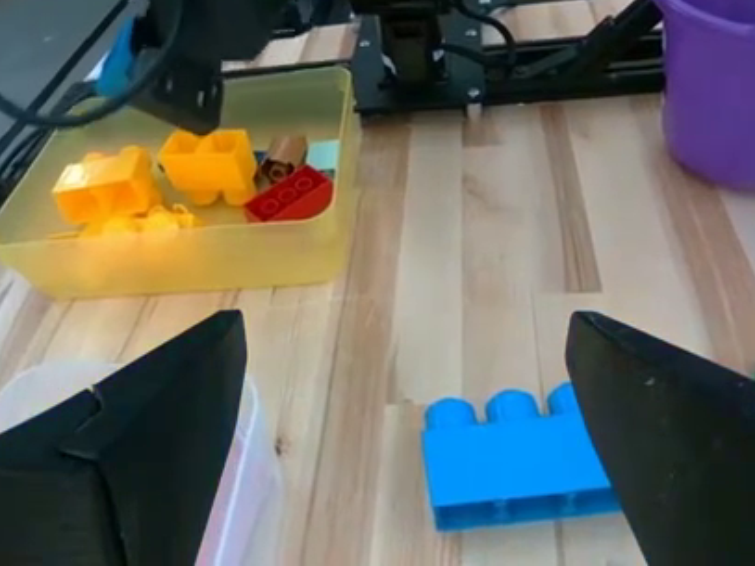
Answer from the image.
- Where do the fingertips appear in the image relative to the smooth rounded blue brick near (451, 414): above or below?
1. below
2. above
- 2.
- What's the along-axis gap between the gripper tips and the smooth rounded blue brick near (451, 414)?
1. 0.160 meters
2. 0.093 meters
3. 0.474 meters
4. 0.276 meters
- 1.
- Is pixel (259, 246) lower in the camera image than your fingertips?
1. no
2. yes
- 1.
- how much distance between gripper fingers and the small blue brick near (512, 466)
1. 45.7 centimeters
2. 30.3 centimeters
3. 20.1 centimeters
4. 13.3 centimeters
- 3.
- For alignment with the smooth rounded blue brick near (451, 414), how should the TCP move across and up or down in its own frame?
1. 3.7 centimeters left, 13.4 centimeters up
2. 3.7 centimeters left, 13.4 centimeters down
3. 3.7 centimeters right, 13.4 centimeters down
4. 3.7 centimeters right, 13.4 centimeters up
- 3.
